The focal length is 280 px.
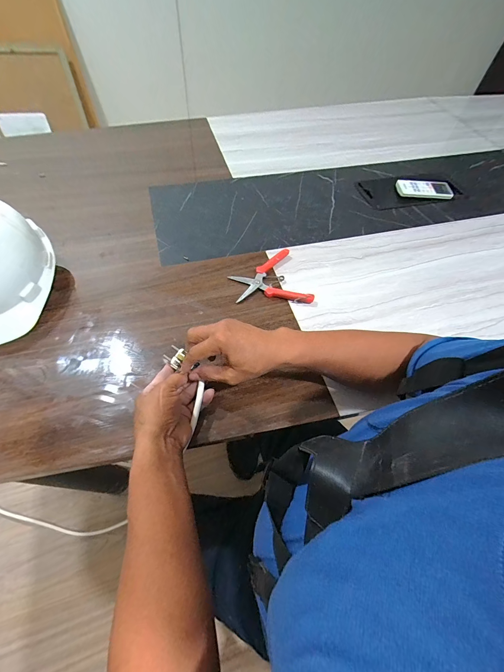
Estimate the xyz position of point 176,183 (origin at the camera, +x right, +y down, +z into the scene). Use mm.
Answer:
(-209, -422, 764)

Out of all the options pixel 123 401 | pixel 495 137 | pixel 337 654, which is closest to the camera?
pixel 337 654

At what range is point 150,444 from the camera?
311 millimetres

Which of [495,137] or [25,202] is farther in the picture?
[495,137]

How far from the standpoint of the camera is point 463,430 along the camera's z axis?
0.203 meters

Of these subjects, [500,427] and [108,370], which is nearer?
[500,427]

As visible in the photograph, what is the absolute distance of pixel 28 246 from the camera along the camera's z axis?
0.463m

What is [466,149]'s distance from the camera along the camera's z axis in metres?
0.923

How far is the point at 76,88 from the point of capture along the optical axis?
181.2cm

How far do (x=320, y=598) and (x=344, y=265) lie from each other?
55.5 centimetres

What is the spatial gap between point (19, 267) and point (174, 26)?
252.3 cm

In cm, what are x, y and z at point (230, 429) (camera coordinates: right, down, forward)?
(-3.3, 13.8, 41.3)

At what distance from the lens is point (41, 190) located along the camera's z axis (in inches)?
27.34

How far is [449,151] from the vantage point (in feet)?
2.950

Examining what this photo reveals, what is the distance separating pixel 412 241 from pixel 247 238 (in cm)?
39.1

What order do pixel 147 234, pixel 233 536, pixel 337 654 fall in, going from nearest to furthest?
1. pixel 337 654
2. pixel 233 536
3. pixel 147 234

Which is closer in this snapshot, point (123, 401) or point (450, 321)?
point (123, 401)

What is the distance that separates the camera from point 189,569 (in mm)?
268

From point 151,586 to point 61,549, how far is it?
99.2 centimetres

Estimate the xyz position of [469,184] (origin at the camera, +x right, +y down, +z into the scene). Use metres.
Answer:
(0.620, -0.433, 0.804)

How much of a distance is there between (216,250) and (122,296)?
222mm

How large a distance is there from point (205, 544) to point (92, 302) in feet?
1.653

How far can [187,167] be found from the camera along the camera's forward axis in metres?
0.782
